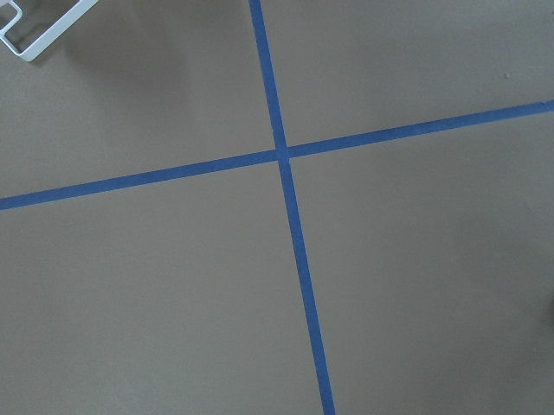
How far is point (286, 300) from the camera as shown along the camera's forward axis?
1.153ft

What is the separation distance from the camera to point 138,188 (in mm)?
351

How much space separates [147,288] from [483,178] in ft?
1.012

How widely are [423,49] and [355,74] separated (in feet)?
0.209

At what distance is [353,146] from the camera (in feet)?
1.153

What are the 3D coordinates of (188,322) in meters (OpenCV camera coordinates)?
(-0.078, 0.099, 0.351)

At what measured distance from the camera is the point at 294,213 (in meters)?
0.351

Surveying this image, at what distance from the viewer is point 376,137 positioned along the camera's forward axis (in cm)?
35.1

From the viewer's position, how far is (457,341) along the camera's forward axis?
0.352 metres

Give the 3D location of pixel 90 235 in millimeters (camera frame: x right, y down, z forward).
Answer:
(-163, 22, 351)

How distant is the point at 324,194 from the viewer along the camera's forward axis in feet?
1.153

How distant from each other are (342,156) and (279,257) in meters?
0.104

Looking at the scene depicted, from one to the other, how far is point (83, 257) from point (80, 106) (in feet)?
0.432

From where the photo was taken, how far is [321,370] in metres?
0.351

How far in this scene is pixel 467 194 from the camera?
0.352 metres

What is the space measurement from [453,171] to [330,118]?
117 mm

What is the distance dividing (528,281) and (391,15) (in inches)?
10.33

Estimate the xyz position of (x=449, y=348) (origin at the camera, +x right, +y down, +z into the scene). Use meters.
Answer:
(0.151, 0.122, 0.352)
